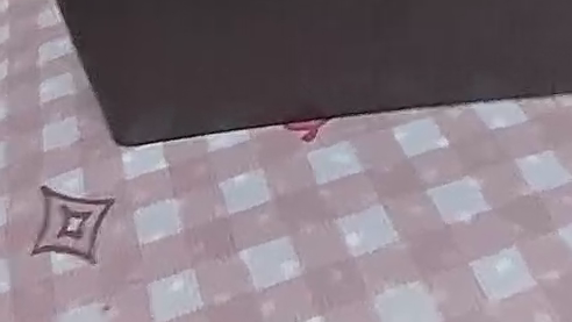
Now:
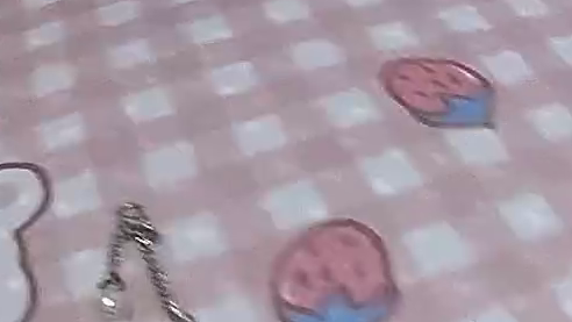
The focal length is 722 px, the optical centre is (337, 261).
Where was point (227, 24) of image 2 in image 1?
out of view
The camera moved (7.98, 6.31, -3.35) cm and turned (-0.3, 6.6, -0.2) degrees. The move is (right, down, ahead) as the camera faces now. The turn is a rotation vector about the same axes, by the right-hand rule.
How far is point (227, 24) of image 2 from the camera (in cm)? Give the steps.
Match in image 1: out of view, so can't triangulate
Depth ≈ 20.6 cm
